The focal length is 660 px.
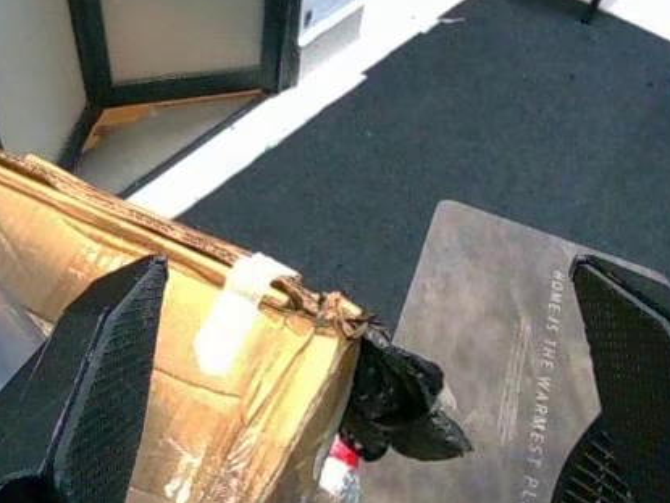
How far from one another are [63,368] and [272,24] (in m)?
0.98

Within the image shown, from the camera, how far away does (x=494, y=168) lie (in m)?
1.03

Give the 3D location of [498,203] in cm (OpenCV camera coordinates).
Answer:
(24.2, -7.3, 98.5)

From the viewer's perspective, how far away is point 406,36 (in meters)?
1.22

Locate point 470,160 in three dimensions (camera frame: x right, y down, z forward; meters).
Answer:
(0.214, -0.146, 1.037)

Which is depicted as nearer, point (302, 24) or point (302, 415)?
point (302, 415)

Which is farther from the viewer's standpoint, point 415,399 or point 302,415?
point 415,399

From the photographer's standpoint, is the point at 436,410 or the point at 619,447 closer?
the point at 619,447

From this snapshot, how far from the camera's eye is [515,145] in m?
1.07

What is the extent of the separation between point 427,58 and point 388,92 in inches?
5.22

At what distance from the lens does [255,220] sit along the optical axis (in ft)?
2.99

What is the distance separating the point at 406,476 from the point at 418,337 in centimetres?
17.5

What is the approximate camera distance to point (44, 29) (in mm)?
801

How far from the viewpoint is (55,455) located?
6.8cm

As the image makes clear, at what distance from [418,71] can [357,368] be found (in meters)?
0.89

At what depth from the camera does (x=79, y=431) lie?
0.242ft

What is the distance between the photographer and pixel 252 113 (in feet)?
3.42

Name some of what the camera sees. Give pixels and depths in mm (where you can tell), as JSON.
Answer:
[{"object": "grey doormat", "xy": [515, 344], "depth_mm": 844}, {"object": "taped cardboard box", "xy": [191, 403]}]
